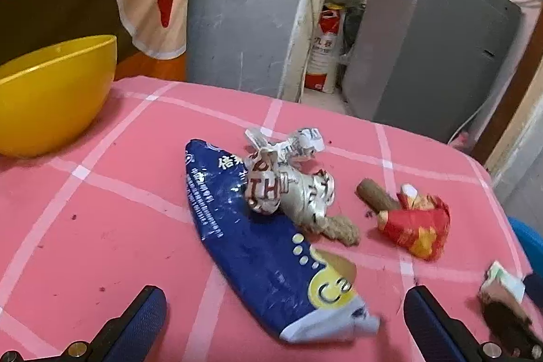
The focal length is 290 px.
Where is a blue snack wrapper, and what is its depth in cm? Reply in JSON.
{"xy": [287, 284], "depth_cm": 12.3}
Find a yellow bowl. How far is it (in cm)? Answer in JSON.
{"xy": [58, 103], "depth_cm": 12.7}
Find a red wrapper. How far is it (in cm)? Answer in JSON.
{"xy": [421, 230], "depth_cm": 15.3}
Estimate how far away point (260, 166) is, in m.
0.14
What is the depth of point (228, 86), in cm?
62.4
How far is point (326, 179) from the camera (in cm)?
16.0
